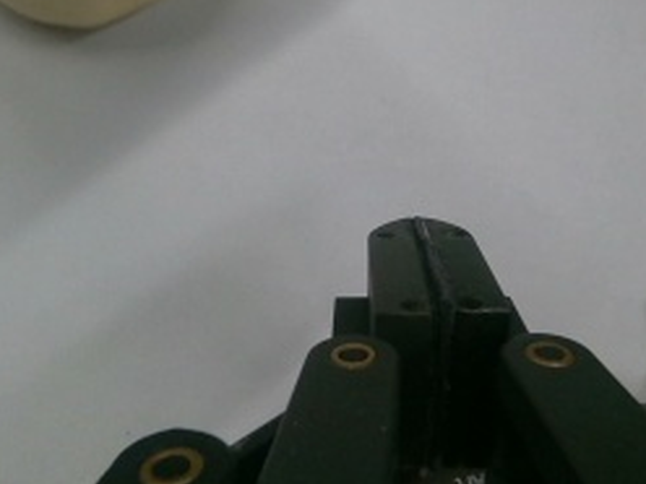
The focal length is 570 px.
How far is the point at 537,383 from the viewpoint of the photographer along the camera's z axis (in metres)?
0.07

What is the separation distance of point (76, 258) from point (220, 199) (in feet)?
0.11

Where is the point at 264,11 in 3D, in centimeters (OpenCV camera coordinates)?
(-1.6, -6.5, 16.3)

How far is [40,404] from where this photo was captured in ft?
0.36

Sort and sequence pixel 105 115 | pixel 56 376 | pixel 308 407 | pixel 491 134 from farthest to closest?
pixel 491 134 > pixel 105 115 > pixel 56 376 > pixel 308 407

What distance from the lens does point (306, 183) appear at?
0.14 m

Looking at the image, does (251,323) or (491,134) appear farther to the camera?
(491,134)

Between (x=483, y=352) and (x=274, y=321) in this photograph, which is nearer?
(x=483, y=352)

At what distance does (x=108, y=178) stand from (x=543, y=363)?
104mm

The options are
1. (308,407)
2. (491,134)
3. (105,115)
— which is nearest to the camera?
(308,407)

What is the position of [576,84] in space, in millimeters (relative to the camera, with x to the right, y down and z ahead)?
(84, -52, 183)

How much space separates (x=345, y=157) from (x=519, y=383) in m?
0.09

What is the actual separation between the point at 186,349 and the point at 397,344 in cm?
6.0

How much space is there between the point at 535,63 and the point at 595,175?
43 millimetres

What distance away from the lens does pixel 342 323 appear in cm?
8.8

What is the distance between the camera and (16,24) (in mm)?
143

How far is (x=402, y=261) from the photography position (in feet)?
0.29

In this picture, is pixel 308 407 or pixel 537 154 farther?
pixel 537 154

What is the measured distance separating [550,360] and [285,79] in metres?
0.11

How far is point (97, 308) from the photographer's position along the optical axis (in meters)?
0.12

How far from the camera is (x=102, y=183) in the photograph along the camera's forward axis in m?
0.13

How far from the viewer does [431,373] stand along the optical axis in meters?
0.08

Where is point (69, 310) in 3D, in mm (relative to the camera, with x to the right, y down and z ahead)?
(-52, 14, 119)
